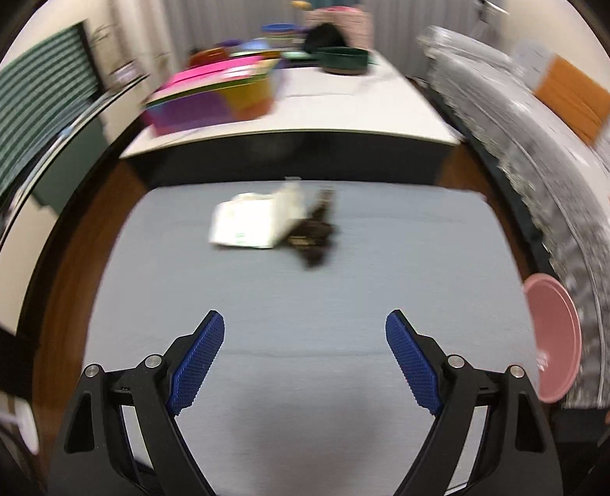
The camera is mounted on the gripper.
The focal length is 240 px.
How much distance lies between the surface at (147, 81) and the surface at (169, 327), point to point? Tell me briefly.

I get 1.77 m.

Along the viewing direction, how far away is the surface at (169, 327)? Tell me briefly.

The depth is 0.26 m.

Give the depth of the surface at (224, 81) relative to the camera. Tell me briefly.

It's about 0.28 m away.

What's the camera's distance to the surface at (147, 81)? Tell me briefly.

That's 1.09 m.

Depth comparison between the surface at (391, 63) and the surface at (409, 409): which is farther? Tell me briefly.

Probably the surface at (391, 63).

